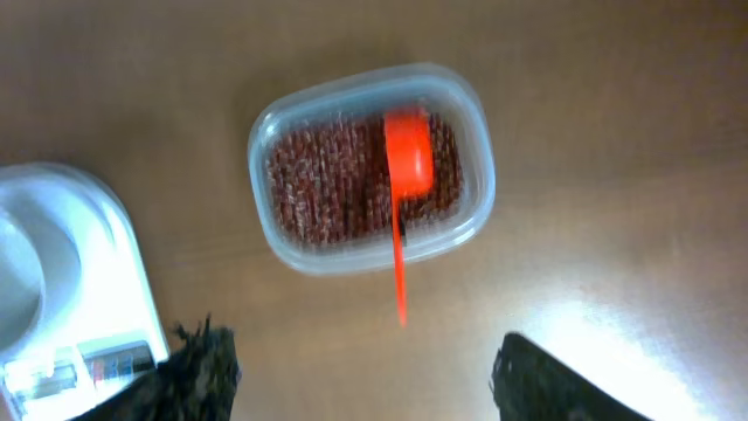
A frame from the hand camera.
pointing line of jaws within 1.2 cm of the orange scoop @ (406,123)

No

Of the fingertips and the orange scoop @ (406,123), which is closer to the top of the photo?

The orange scoop @ (406,123) is closer to the top edge than the fingertips.

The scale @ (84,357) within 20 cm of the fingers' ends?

No

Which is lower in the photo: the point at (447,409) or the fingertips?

The point at (447,409) is lower in the photo.

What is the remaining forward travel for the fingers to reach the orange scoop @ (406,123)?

Depth-wise, along the approach, the orange scoop @ (406,123) lies in front of the fingers by 18.0 cm.

